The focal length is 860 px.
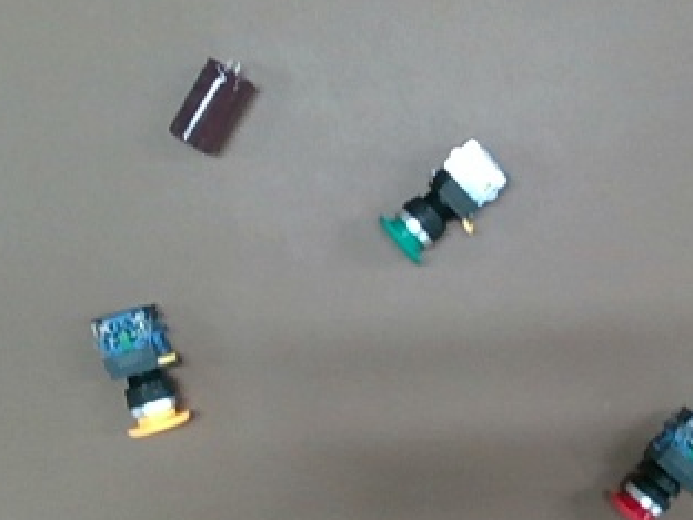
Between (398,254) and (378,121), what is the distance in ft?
0.28

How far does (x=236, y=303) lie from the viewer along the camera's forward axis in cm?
56.1

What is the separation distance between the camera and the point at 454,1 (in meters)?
0.53

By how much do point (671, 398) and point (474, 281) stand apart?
150 mm

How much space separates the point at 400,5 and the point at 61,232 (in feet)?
0.85

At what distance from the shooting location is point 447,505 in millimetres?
555

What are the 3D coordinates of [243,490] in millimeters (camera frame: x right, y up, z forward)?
(-67, -152, 570)

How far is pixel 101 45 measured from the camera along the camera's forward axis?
560mm

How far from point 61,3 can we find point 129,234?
0.482ft

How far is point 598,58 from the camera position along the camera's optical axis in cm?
52.5

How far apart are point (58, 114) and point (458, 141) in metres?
0.25

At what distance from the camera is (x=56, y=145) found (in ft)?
1.86

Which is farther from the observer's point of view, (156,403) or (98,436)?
(98,436)

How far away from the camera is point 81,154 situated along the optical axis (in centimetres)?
56.6

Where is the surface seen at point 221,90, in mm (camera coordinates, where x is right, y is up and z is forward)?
(-73, 100, 526)

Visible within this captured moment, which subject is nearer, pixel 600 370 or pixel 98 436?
pixel 600 370

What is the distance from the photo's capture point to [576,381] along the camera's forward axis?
21.24 inches

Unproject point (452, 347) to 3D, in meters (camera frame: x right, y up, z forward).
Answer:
(0.068, -0.057, 0.547)

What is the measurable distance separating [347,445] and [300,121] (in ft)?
0.69

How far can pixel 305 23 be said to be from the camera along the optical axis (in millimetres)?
544
